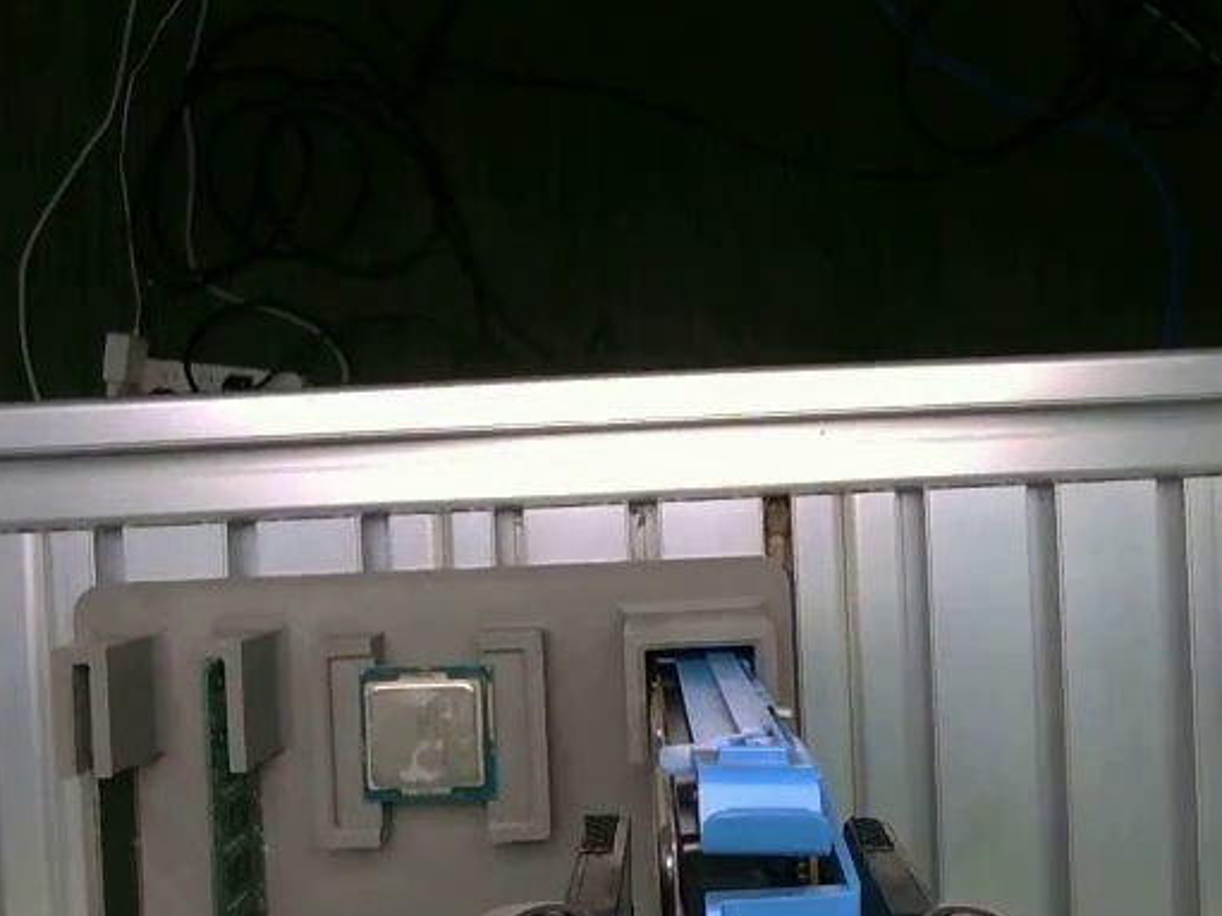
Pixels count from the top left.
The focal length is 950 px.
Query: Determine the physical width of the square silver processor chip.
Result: Probably around 0.033 m.
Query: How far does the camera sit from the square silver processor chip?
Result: Estimated at 0.261 m.
